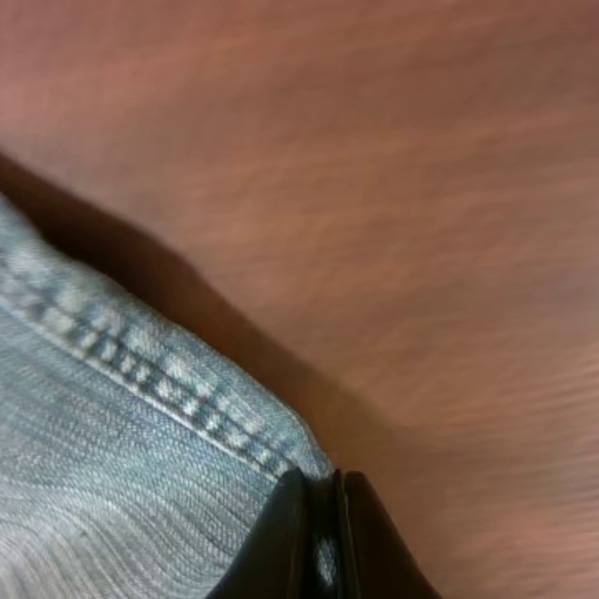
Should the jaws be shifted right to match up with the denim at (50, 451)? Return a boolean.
False
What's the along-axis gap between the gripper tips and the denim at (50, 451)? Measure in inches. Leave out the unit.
0.6
